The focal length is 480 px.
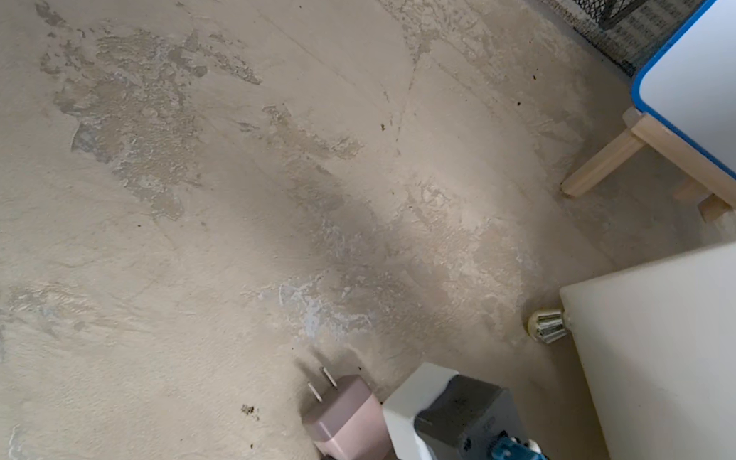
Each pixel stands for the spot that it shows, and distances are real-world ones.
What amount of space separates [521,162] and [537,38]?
131 mm

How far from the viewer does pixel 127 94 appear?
0.298 metres

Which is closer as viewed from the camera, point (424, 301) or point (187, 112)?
point (187, 112)

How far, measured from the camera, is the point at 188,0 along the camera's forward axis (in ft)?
1.092

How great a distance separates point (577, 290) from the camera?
0.306 meters

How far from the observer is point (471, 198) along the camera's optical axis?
0.380 meters

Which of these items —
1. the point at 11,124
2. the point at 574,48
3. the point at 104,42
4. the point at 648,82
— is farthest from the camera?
the point at 574,48

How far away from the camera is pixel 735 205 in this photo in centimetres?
39.4

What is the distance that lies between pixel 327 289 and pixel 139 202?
123 mm

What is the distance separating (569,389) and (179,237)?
0.305 metres

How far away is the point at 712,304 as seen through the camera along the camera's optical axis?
0.228 meters

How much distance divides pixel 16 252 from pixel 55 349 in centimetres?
5.3

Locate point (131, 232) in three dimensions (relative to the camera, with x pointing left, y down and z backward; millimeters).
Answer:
(137, 2, -275)

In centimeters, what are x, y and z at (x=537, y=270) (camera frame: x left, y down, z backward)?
(-13.6, 3.2, -38.7)

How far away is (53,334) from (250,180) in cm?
13.8

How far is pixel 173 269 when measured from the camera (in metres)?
0.277

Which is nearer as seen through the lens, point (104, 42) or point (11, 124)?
point (11, 124)

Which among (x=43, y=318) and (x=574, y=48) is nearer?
(x=43, y=318)

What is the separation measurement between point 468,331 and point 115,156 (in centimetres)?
25.6

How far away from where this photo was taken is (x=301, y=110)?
0.343 meters

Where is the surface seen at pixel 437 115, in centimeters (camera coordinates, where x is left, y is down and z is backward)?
(-5.5, -8.4, -39.0)

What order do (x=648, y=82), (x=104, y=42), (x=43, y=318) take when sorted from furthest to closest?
(x=648, y=82)
(x=104, y=42)
(x=43, y=318)

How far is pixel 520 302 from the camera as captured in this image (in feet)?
1.218
